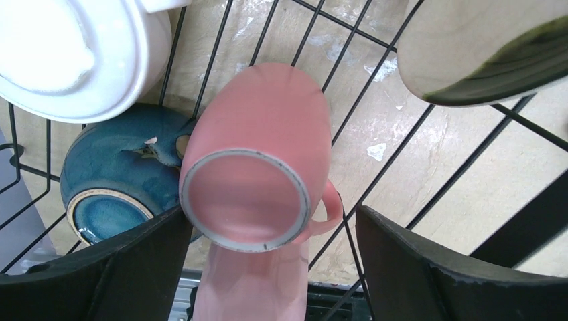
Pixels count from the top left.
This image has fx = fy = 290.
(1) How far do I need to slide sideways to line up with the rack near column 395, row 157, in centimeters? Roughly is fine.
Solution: 10 centimeters to the right
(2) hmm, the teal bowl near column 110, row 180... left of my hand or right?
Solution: Left
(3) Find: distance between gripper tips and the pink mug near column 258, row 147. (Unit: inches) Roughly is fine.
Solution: 2 inches
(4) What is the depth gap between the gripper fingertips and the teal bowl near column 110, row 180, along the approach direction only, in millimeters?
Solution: 27 millimeters
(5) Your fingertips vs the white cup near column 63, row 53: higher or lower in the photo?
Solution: Lower
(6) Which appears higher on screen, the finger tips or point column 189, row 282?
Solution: The finger tips
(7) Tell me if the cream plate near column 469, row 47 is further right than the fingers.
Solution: Yes
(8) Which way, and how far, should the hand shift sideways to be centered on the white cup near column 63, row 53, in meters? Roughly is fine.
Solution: 0.11 meters to the left
